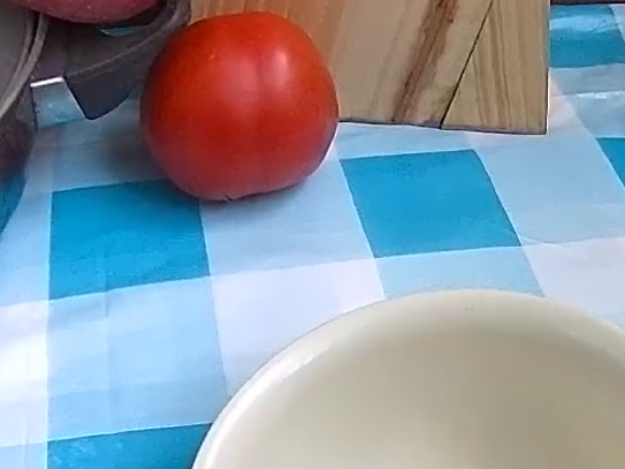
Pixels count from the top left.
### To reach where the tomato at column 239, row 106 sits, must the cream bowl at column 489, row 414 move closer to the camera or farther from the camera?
farther

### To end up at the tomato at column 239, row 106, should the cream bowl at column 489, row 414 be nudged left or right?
left

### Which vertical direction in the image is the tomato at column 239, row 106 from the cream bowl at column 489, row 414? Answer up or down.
up

